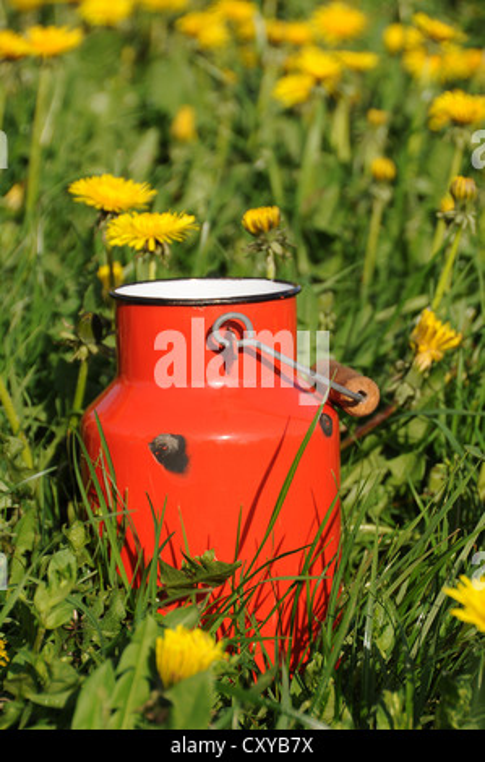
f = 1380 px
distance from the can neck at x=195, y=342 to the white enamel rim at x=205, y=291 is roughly 76 mm
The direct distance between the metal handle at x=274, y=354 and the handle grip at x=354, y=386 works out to 61 mm.
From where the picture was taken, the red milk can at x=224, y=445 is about 715 mm away.
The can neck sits 731 mm from the camera.
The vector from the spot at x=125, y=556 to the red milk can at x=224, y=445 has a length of 85 mm.
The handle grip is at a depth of 766 mm.
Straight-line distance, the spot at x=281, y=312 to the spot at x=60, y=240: 462 mm.
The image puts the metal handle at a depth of 728 mm.
